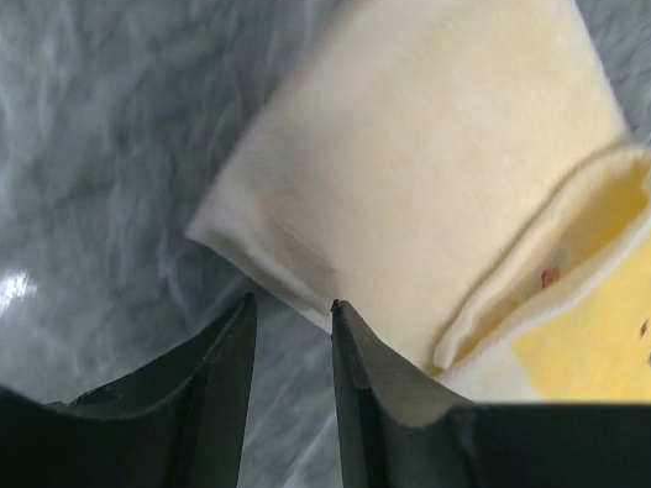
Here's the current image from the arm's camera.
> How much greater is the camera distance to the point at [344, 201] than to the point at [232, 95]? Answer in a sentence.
With the point at [232, 95] set to zero depth, the point at [344, 201] sits at 1.0in.
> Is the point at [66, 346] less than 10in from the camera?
yes
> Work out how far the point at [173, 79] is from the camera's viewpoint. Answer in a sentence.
The camera depth at the point at [173, 79] is 4.6in.
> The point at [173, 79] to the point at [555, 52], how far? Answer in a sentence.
The actual distance between the point at [173, 79] and the point at [555, 52] is close to 4.7in.
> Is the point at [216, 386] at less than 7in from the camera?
yes
